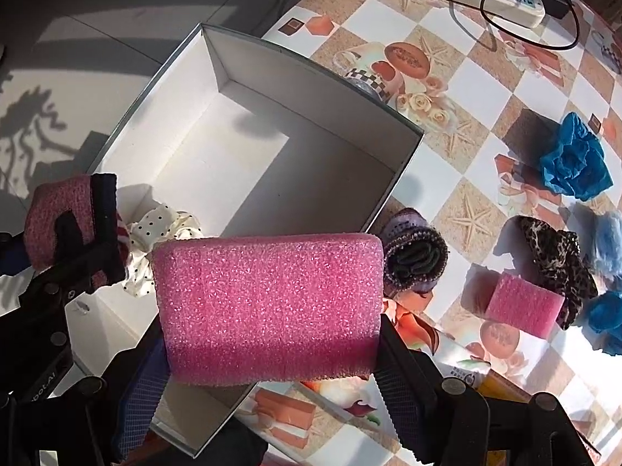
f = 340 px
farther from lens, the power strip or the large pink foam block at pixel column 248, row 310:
The power strip.
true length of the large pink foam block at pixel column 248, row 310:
2.7 inches.
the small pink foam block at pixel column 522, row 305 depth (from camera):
9.3 inches.
